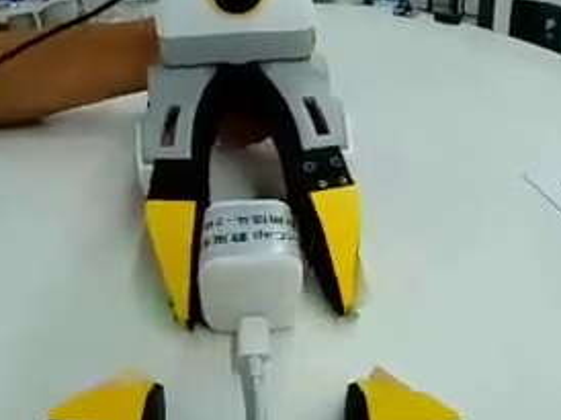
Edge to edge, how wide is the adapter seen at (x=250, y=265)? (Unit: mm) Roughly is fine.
34
